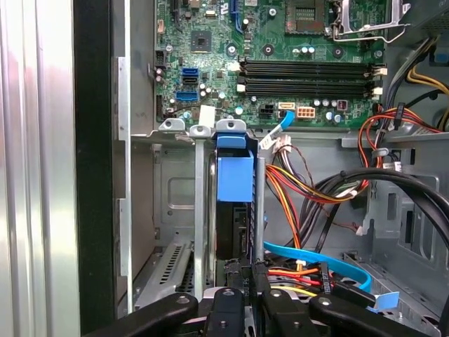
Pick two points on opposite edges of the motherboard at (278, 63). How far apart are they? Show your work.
Real size ≈ 23.6 cm
Endpoints: (155, 62), (382, 64)
Size in the image = √((382 − 155)² + (64 − 62)²) = 227 px
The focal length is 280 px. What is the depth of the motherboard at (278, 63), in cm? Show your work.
Depth = focal length × real size / size in the image = 280 × 23.6 / 227 = 29.1 cm
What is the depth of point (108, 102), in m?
0.144
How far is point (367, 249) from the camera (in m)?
0.325
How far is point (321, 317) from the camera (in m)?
0.099
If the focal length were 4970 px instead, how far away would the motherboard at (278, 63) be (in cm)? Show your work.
Depth = focal length × real size / size in the image = 4970 × 23.6 / 227 = 516.7 cm
